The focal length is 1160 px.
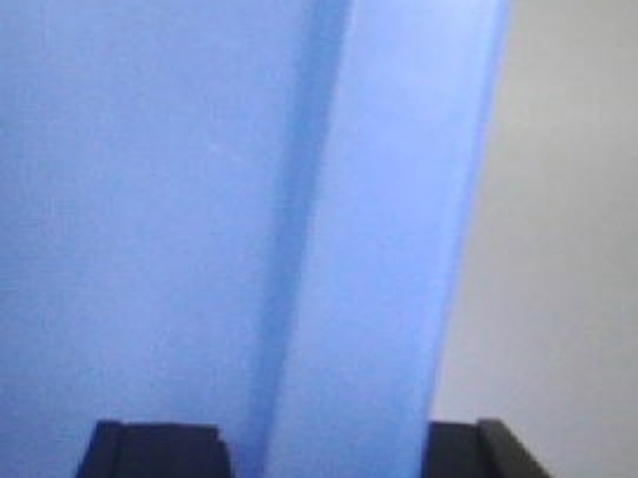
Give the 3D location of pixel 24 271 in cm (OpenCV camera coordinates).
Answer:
(-3.9, 0.4, 15.3)

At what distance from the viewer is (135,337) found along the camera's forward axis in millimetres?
155

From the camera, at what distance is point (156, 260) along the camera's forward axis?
0.153 meters

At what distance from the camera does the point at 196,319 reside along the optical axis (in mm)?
154

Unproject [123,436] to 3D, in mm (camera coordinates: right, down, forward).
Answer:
(-18, 19, 111)

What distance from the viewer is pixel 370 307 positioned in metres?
0.113

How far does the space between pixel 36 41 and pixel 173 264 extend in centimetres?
3.4

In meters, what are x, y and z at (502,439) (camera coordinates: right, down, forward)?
(0.017, 0.019, 0.111)

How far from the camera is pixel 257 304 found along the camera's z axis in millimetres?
154

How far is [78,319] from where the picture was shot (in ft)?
0.507

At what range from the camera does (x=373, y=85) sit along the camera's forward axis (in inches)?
4.52

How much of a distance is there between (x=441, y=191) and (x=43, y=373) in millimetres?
68

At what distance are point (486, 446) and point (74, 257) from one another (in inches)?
2.63

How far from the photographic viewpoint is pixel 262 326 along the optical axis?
154 mm

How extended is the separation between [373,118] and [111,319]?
0.056 m

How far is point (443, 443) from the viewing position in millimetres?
110

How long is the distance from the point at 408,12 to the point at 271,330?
54 millimetres
